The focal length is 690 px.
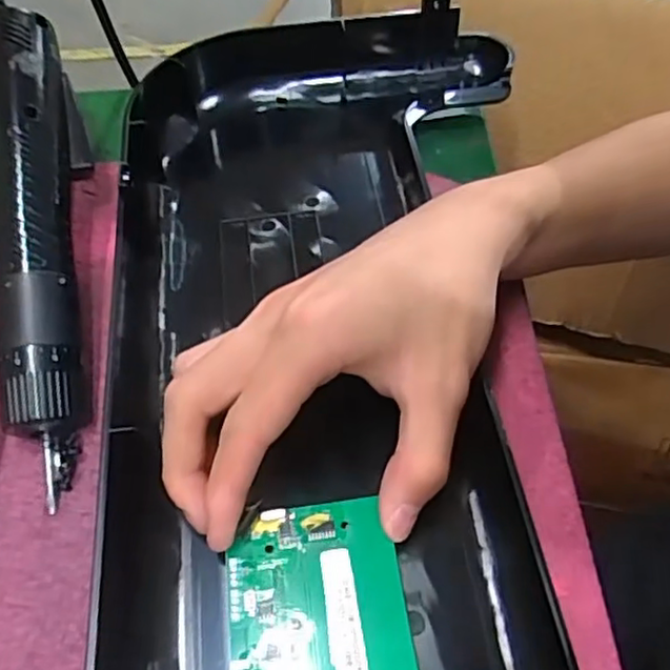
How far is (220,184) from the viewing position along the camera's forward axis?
37.5 cm

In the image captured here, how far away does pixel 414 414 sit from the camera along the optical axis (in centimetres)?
24.0

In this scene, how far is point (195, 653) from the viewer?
0.232 meters

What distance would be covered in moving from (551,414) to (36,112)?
0.848 feet

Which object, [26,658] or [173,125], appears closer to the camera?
[26,658]

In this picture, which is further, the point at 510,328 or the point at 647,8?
the point at 647,8

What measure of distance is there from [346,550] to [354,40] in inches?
11.40

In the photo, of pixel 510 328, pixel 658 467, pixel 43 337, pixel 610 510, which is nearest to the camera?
pixel 43 337

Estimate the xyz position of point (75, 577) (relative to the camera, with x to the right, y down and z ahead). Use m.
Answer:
(-0.096, 0.090, 0.254)

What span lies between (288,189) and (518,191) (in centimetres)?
13.9

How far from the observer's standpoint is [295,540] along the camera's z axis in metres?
0.246

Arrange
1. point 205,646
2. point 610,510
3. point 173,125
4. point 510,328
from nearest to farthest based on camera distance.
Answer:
1. point 205,646
2. point 510,328
3. point 173,125
4. point 610,510

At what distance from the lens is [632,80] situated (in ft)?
1.406

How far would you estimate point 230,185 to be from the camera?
1.236 ft

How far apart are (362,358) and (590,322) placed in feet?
1.222

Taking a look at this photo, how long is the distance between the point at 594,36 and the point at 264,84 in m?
0.203

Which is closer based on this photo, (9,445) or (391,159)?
(9,445)

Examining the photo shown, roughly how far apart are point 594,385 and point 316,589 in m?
0.437

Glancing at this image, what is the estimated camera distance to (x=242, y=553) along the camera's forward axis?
0.246 m

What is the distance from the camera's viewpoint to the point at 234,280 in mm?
340

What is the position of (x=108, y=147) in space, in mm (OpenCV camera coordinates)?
(-134, -111, 413)

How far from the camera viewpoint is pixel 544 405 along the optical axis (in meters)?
0.286

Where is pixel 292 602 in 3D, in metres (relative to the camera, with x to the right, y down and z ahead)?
(-0.014, 0.092, 0.235)
